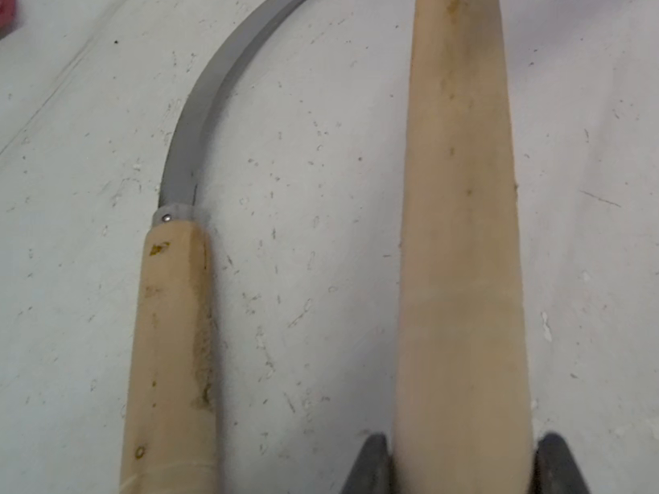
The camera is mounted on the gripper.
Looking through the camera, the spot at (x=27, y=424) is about two hundred sixteen millimetres away.
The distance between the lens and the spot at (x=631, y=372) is one hundred forty-six millimetres.
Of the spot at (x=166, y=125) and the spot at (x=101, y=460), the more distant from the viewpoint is the spot at (x=166, y=125).
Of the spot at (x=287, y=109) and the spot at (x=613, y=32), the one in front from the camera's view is the spot at (x=613, y=32).
